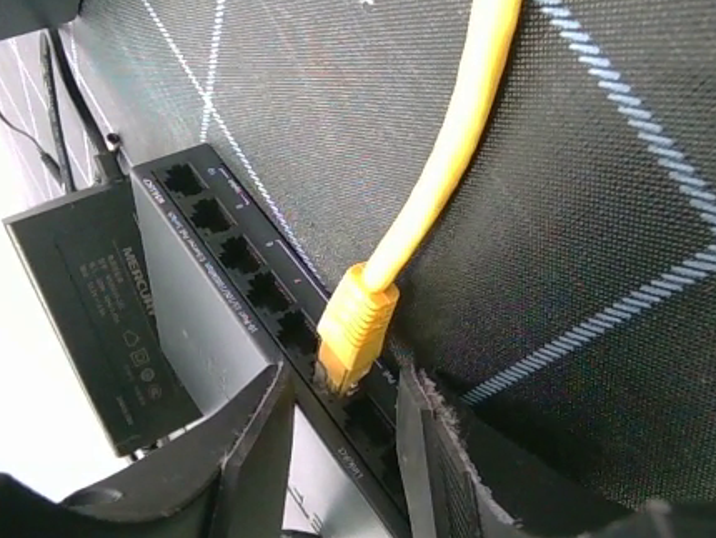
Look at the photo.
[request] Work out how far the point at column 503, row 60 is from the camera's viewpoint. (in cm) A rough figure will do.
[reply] 9 centimetres
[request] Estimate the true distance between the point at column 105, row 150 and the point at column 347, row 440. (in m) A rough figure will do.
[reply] 0.17 metres
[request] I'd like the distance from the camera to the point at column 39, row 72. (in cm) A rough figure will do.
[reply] 38 centimetres
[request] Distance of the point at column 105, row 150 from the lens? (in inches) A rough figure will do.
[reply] 10 inches
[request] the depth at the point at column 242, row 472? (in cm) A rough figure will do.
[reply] 8 centimetres
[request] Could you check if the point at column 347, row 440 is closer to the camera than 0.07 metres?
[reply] No
